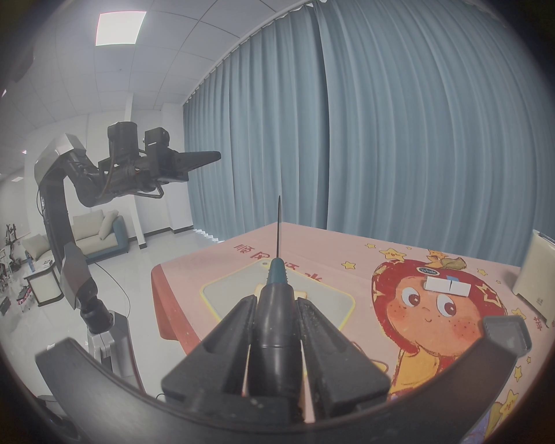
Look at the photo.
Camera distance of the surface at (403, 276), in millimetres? It's 279mm away.
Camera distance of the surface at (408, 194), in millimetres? It's 734mm away.
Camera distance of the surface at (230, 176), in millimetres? It's 1792mm away.
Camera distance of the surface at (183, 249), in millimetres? It's 2122mm away.
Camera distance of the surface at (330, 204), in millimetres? It's 1035mm away.
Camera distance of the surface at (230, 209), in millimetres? It's 1960mm away.
